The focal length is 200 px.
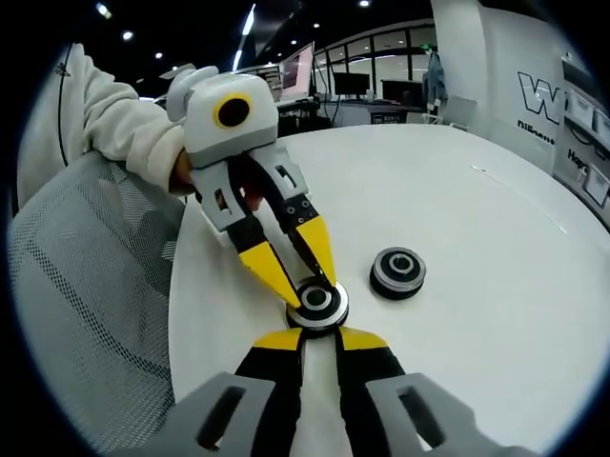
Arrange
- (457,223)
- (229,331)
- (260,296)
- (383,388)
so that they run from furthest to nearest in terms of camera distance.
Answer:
(457,223) > (260,296) > (229,331) > (383,388)

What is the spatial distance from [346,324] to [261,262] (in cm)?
7.2

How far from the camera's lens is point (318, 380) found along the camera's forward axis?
10.0 cm

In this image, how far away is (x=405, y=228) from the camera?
20.3 centimetres

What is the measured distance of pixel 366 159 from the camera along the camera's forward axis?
0.372 meters

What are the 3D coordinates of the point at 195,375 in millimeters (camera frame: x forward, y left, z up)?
(99, 85, -102)

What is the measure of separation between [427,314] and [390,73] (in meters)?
4.226

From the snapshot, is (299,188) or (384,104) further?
(384,104)

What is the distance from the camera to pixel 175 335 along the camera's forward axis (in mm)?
124

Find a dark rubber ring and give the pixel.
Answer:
(340, 303)

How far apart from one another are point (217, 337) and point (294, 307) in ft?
0.222

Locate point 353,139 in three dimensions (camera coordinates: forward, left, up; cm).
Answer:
(50.1, -10.5, 25.7)

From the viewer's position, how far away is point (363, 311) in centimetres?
13.6

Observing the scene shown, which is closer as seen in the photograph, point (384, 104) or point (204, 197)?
point (204, 197)

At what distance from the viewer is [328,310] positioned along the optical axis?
12.2 cm

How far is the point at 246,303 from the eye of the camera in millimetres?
150

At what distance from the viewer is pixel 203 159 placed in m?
0.130

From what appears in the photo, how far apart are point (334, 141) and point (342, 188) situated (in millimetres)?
282
